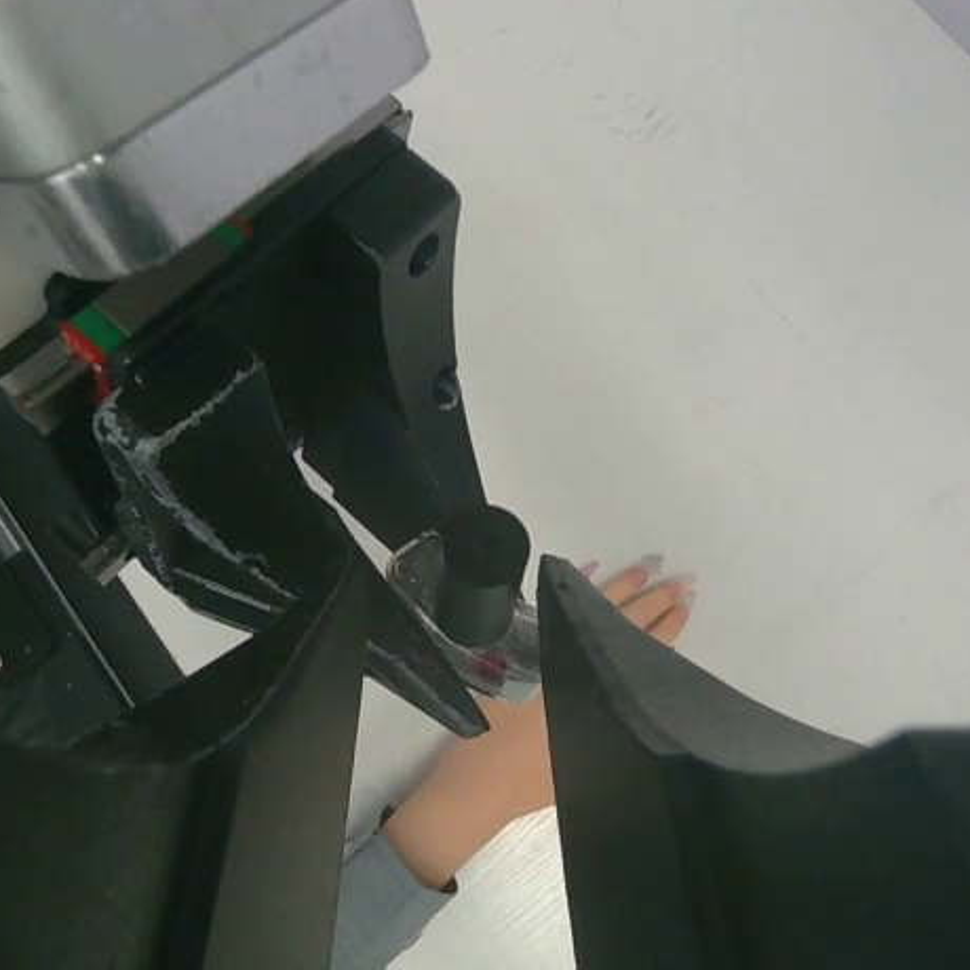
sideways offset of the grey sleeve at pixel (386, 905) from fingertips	34 mm left
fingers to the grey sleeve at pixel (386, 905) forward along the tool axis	12 mm
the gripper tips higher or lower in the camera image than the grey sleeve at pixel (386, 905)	higher
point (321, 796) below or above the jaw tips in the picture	below
